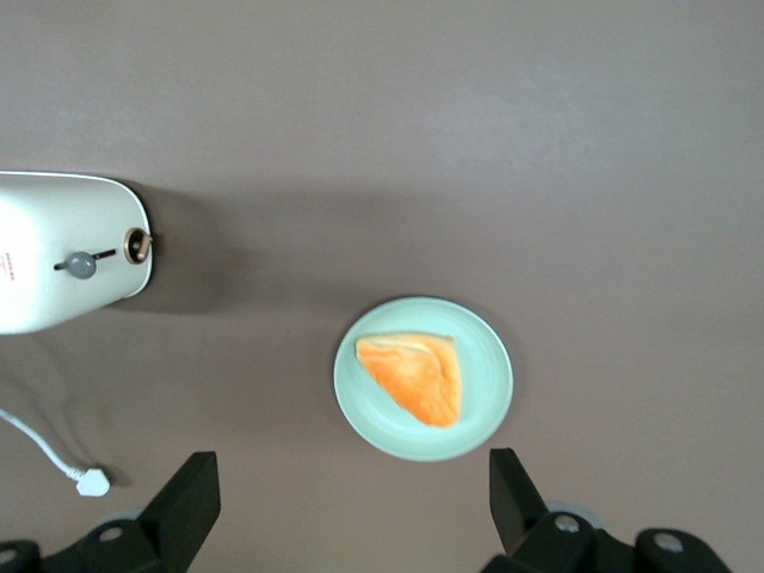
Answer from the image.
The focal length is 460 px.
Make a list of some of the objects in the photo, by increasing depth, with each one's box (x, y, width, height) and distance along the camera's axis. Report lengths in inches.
1. bread slice: [356, 333, 106, 94], 19.3 in
2. light green plate: [334, 297, 179, 164], 20.3 in
3. white power plug: [0, 408, 111, 89], 23.4 in

